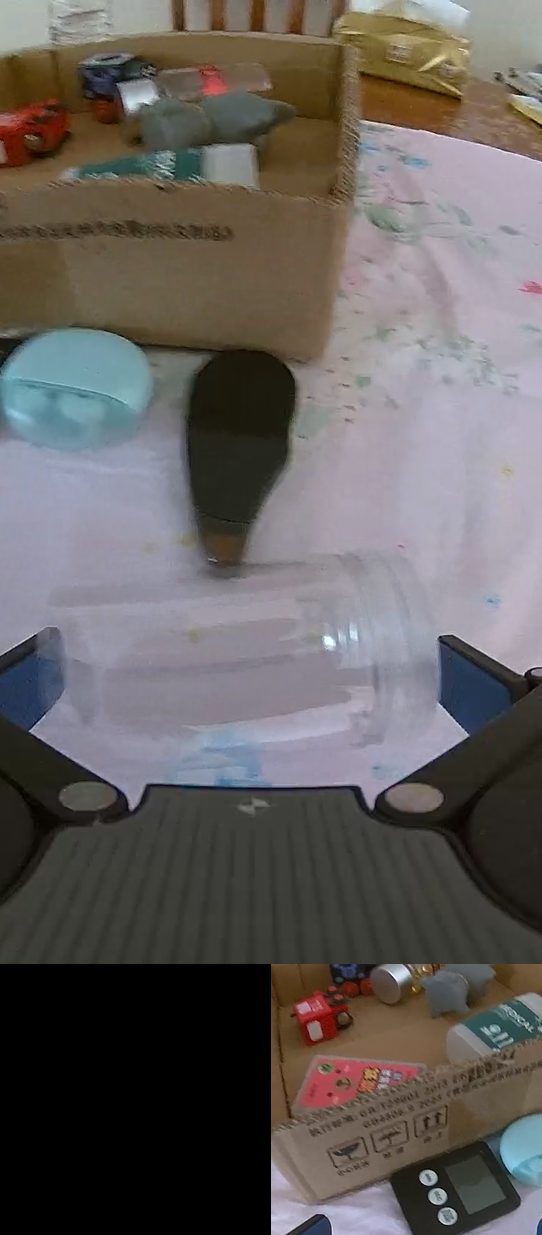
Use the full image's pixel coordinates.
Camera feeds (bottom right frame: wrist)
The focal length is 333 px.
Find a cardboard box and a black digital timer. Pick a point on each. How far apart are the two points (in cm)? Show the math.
Cardboard box: at (446, 1125), depth ≈ 19.2 cm
Black digital timer: at (454, 1193), depth ≈ 19.8 cm
Offset in the image plane ≈ 4.1 cm
Depth offset = 19.8 - 19.2 = 0.6 cm
Straight-line distance = √(offset in the image plane² + depth offset²) = √(4.1² + 0.6²) = 4.1 cm
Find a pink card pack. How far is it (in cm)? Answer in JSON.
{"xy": [358, 1079], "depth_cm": 22.7}
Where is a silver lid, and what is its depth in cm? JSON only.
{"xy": [403, 973], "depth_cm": 28.1}
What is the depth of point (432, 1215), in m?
0.190
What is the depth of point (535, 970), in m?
0.275
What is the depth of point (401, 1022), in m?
0.288
